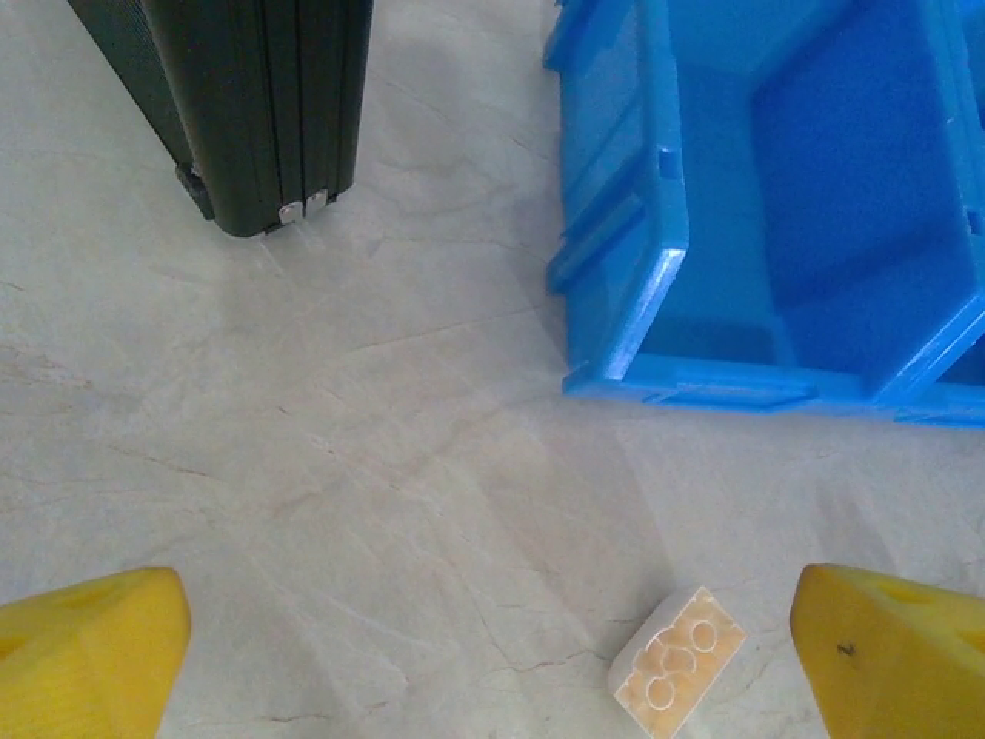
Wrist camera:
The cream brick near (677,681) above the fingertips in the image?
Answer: no
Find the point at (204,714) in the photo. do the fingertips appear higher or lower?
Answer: higher
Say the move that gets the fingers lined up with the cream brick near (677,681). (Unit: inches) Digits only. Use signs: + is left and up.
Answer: -3.3, -6.4
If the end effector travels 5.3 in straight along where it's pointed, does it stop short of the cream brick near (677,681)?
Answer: no
